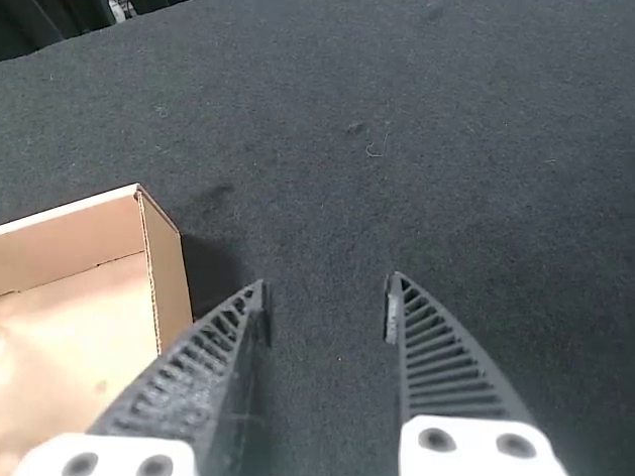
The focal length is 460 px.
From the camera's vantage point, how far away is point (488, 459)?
77mm

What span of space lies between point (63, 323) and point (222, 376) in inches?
7.56

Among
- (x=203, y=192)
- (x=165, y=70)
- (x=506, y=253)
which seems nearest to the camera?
(x=506, y=253)

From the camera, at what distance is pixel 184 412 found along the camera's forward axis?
0.087m

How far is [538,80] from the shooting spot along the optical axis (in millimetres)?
271

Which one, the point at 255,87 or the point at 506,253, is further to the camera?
the point at 255,87

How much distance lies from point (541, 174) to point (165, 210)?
8.28 inches

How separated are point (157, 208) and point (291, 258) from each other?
0.238 feet

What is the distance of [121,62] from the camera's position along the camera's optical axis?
13.26 inches

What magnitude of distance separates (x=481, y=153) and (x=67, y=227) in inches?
8.57

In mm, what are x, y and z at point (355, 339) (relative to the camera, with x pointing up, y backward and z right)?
(-48, -219, 18)

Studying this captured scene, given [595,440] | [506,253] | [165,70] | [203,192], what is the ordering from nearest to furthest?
1. [595,440]
2. [506,253]
3. [203,192]
4. [165,70]

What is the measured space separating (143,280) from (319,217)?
10.2 cm

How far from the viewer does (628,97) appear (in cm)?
25.6

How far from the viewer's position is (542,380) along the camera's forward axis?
199 millimetres

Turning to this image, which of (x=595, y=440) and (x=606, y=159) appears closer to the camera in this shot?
(x=595, y=440)

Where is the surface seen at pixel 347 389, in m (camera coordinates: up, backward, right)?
(-0.069, -0.210, 0.014)

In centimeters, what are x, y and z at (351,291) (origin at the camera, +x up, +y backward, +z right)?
(-2.7, -23.0, 1.7)

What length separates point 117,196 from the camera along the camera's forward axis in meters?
0.210

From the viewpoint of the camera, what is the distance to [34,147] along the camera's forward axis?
1.023ft

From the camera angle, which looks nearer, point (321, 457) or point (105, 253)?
point (321, 457)

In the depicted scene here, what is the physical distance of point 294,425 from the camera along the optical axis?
0.680 ft

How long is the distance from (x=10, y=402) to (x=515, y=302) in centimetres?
25.4
